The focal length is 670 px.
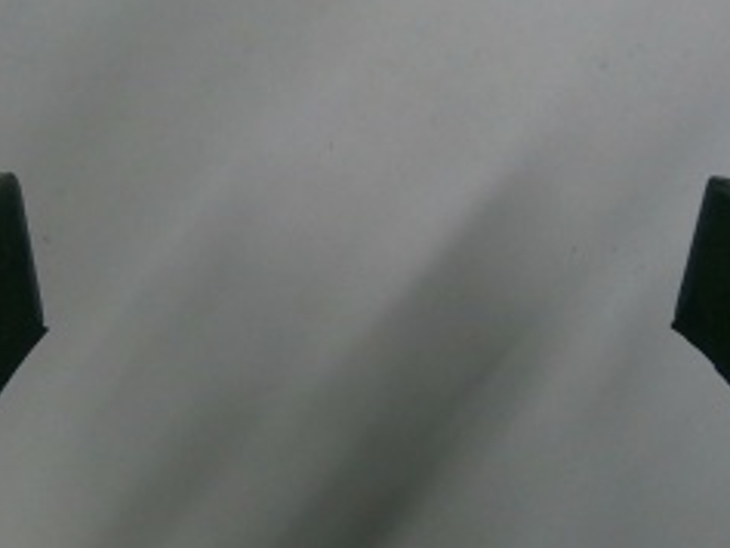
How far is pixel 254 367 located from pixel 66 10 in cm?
7.5

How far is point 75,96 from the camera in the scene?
119 mm

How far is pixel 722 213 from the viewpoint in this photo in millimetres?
87

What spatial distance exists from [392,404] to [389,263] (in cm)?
2.8

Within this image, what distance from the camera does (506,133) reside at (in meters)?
0.125

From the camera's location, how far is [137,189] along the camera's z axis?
12.2 centimetres

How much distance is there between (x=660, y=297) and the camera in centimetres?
13.2

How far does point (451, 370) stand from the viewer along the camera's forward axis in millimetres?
132

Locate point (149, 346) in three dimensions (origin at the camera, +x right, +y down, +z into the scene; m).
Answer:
(-0.041, 0.014, 0.127)

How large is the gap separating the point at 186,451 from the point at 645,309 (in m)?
0.093

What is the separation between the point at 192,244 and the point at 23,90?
42 mm

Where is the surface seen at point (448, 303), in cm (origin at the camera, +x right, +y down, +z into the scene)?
(1.6, 0.5, 12.9)

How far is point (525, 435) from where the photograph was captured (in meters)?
0.135

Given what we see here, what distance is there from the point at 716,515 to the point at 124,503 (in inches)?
4.65

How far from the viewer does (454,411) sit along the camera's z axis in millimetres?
133

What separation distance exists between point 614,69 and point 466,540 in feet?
0.314

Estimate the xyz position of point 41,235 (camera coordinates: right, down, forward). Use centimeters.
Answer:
(-6.1, -0.7, 12.2)

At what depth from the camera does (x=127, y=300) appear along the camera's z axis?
0.411ft
